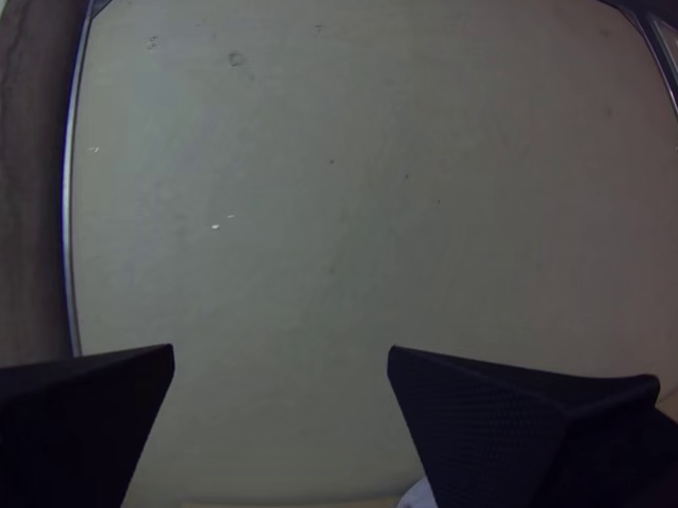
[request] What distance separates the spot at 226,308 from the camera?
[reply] 53 centimeters.
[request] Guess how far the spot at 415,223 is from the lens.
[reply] 55 centimeters.
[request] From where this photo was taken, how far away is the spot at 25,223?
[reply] 44 centimeters.
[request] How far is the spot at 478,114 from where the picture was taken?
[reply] 57 centimeters.
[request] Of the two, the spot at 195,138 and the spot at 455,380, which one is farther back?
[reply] The spot at 195,138.
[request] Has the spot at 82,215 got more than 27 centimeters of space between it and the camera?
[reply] Yep.
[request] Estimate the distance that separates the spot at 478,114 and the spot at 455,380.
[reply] 61 centimeters.
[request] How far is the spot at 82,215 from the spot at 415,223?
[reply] 55 centimeters.
